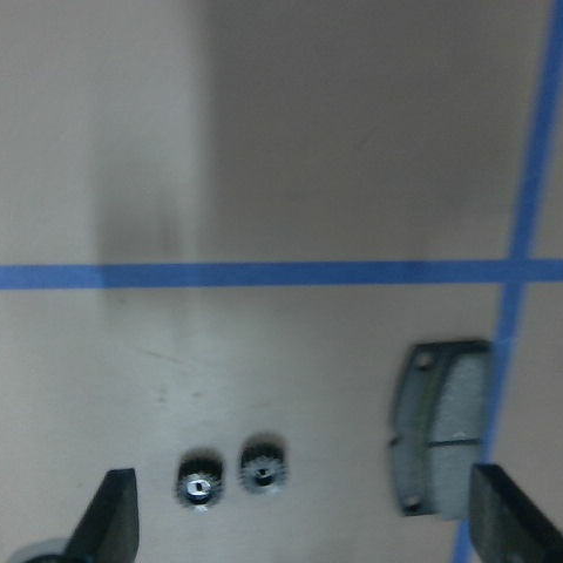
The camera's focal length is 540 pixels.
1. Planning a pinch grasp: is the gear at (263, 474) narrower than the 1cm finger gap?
no
